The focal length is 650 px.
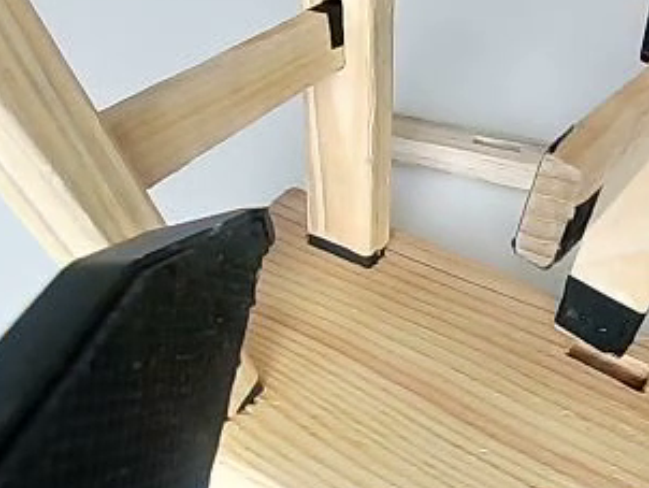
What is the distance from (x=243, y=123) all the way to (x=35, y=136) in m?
0.080

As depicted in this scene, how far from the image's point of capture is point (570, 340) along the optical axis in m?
0.277

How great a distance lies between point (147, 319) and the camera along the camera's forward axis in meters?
0.073

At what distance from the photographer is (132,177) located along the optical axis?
0.621 ft

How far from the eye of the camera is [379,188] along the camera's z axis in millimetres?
299

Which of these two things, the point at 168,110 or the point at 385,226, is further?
the point at 385,226

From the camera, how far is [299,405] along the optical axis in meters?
0.263

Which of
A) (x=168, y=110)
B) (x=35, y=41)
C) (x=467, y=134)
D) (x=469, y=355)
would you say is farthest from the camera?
(x=467, y=134)

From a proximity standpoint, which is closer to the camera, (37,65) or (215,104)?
(37,65)

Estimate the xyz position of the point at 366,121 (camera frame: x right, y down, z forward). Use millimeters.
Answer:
(17, -52, 277)

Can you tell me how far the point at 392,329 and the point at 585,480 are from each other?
0.098 meters

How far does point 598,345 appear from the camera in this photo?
268mm

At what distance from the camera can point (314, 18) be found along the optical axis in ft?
0.818

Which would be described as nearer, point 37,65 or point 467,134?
point 37,65

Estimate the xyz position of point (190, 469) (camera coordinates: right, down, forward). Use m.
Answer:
(-0.015, 0.026, 0.084)

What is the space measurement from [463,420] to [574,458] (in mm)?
44

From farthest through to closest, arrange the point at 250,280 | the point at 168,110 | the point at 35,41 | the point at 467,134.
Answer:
the point at 467,134 → the point at 168,110 → the point at 35,41 → the point at 250,280

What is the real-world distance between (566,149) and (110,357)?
0.091 meters

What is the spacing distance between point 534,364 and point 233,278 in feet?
0.680

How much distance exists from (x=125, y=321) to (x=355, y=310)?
228 mm

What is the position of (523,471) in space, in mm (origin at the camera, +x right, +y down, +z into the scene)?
(72, 83, 237)

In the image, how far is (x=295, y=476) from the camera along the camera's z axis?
0.797ft

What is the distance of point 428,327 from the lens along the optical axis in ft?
0.939
